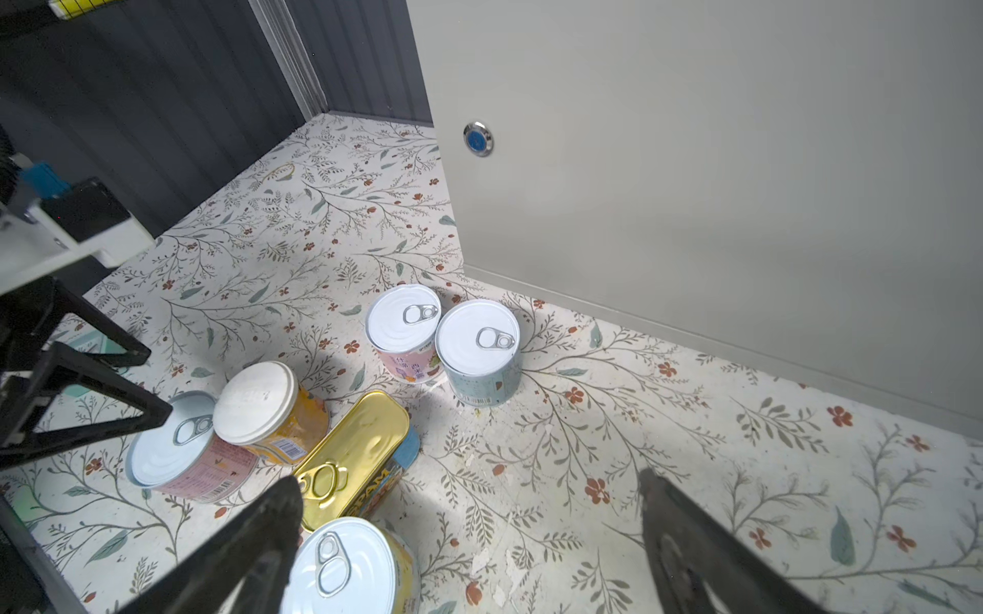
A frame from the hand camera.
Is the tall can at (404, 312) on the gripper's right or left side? The tall can at (404, 312) is positioned to the gripper's left.
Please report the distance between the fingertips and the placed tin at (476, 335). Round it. The placed tin at (476, 335) lies roughly 21 centimeters from the fingertips.
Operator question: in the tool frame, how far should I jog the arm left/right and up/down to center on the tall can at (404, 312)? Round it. Aligning the claw with the tall can at (404, 312) in the gripper frame takes 6 centimeters to the left and 7 centimeters down.
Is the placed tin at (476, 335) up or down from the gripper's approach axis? In the gripper frame, pointing straight at the placed tin at (476, 335) requires the gripper to move down.
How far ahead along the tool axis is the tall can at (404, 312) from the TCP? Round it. Measured along the approach axis, the fingertips are short of the tall can at (404, 312) by 23 centimeters.
